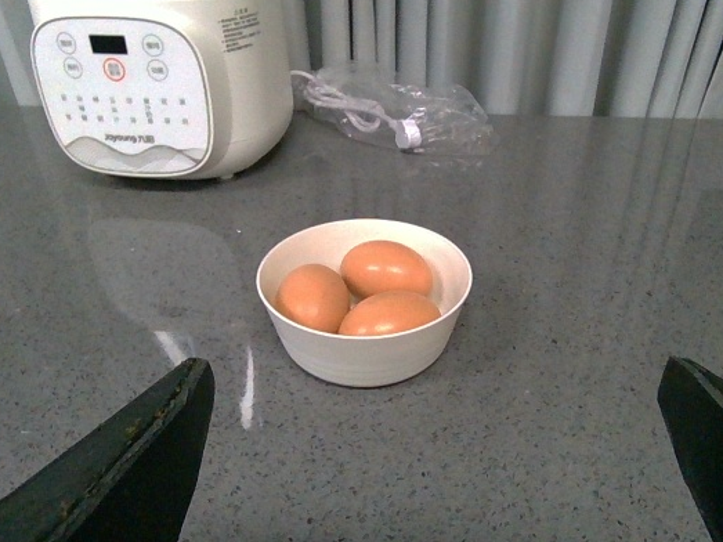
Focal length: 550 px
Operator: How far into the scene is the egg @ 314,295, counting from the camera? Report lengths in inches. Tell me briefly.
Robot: In camera coordinates, the egg @ 314,295 has a depth of 12 in.
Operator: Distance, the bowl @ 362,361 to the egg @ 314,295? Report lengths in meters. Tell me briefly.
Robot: The vector from the bowl @ 362,361 to the egg @ 314,295 has a length of 0.05 m.
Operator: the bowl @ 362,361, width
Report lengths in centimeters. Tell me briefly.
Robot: A gripper closing on the bowl @ 362,361 needs an opening of about 11 cm.
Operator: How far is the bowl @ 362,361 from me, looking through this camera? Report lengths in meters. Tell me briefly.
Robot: In camera coordinates, the bowl @ 362,361 has a depth of 0.28 m.
